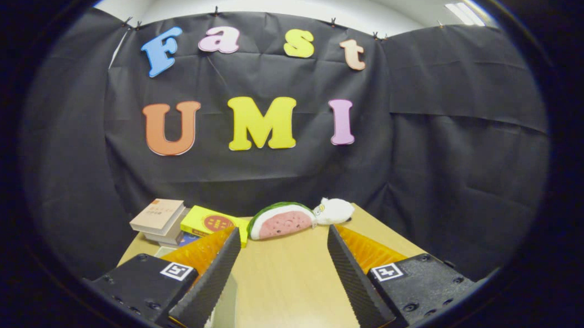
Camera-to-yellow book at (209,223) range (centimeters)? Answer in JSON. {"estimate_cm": 61.2}
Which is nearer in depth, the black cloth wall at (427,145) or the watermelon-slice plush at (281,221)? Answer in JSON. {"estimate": "watermelon-slice plush"}
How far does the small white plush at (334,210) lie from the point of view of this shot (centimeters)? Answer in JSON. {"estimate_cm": 76.7}
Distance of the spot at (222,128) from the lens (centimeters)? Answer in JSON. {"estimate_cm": 85.6}
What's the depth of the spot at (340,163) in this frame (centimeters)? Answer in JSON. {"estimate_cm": 109.4}
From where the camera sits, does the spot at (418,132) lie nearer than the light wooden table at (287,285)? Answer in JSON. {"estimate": false}
